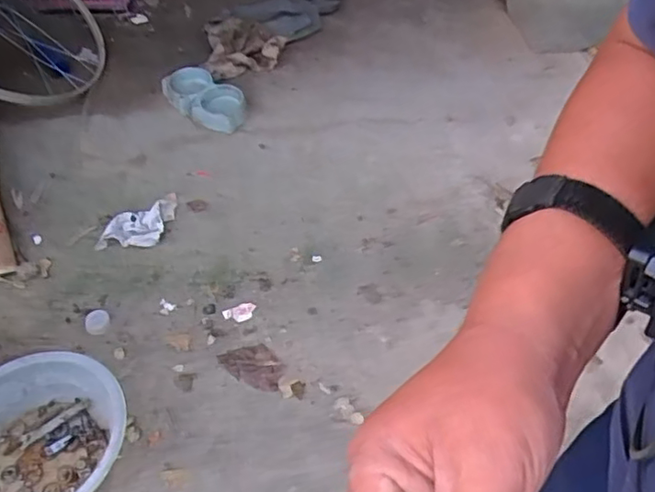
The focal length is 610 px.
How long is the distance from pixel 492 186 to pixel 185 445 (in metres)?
0.984

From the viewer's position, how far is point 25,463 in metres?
1.158

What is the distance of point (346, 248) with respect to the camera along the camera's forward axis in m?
1.540

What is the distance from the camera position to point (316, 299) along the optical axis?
1.442 metres

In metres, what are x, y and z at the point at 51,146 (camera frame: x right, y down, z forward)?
(-0.713, -0.257, 1.568)

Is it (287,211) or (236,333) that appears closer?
(236,333)

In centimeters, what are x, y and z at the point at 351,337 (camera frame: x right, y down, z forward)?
(5.4, 20.5, 136.8)

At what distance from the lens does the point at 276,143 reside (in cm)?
163.1

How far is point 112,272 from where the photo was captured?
145.3cm

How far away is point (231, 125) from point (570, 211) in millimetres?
1476

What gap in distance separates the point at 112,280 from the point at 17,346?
0.803 feet

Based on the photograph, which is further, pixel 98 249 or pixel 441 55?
pixel 441 55

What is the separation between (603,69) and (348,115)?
4.488 feet

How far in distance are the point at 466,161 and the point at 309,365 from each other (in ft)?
2.334

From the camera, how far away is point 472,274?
146.1 centimetres

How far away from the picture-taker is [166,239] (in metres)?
1.522

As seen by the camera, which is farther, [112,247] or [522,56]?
[522,56]

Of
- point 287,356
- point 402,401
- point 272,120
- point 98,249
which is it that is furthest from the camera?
point 272,120

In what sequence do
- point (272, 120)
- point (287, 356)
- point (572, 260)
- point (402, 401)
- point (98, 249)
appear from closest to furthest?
1. point (402, 401)
2. point (572, 260)
3. point (287, 356)
4. point (98, 249)
5. point (272, 120)

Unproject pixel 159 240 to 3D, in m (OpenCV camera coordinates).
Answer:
(-0.420, -0.014, 1.515)

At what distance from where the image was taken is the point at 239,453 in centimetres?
120.9

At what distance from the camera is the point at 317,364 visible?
1324 mm

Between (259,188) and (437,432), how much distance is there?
4.606ft
